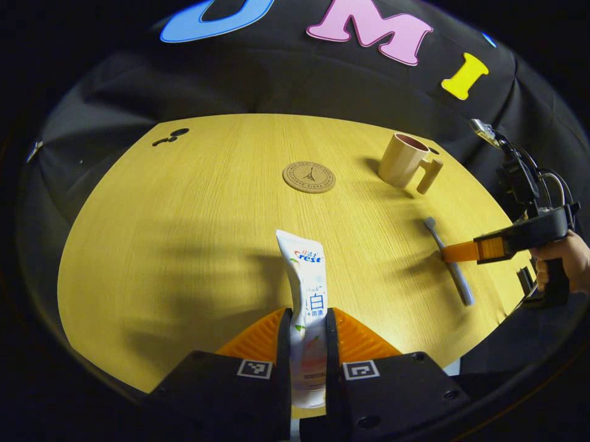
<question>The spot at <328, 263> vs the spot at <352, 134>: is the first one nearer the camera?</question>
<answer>yes</answer>
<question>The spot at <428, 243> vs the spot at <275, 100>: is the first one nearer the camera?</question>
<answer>yes</answer>
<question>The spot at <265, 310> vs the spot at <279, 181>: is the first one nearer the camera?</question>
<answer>yes</answer>
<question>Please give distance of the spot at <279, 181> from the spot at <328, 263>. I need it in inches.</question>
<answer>6.8 inches</answer>
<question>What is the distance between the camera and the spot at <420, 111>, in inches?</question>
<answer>19.7 inches</answer>
